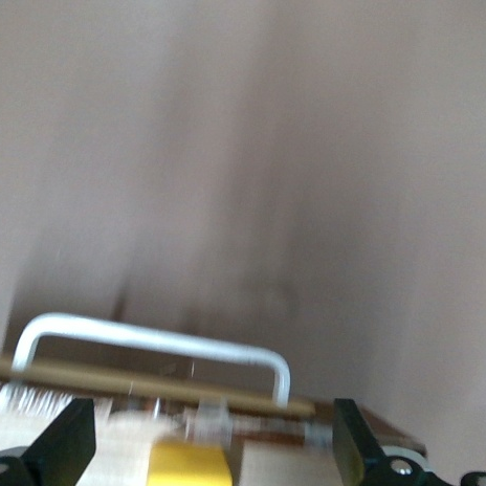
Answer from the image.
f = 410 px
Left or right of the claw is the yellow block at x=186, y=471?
left

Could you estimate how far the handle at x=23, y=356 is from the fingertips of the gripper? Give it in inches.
7.2 in

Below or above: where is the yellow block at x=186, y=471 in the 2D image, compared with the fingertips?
below

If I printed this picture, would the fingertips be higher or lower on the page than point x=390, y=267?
lower

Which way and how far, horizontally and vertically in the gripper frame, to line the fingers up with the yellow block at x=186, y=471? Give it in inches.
0.9 in to the left and 2.9 in down

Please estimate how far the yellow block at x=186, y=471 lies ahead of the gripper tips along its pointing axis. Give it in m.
0.073 m

